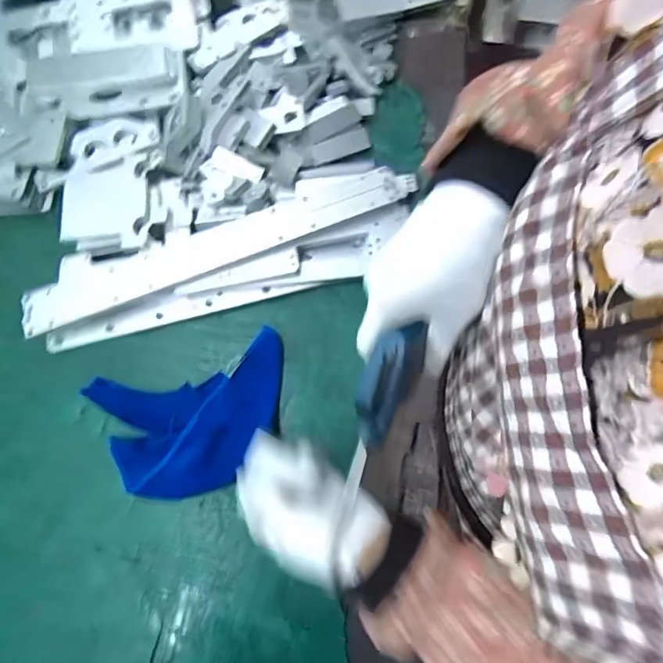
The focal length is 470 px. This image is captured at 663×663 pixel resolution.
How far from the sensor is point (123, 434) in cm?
50.7

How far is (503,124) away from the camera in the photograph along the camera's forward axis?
24.2cm

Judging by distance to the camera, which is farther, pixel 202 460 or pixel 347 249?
pixel 347 249

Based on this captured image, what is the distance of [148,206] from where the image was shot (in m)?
0.554

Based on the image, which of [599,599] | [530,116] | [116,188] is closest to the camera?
[599,599]

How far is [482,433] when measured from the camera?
11.54 inches

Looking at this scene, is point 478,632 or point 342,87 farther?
point 342,87

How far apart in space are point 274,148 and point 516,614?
1.740ft

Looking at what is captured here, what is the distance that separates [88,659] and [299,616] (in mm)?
206

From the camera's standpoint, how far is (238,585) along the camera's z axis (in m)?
0.468

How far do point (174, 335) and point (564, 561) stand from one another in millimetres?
459

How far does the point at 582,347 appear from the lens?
190 millimetres

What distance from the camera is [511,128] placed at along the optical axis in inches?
9.51

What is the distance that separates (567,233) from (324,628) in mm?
432

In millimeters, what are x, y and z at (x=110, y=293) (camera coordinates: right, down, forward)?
(-252, -43, 531)

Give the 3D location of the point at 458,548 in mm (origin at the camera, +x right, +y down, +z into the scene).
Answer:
(91, 155, 332)

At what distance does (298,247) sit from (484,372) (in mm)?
321

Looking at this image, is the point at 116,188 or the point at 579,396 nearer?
the point at 579,396

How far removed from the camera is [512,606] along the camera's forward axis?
29.6cm

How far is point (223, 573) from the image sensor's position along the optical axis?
47.2cm

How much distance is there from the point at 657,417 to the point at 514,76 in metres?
0.204

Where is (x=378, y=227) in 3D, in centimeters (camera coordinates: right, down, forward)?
(5.5, -12.2, 54.7)

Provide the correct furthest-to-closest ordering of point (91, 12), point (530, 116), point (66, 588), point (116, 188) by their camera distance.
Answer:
point (91, 12), point (116, 188), point (66, 588), point (530, 116)
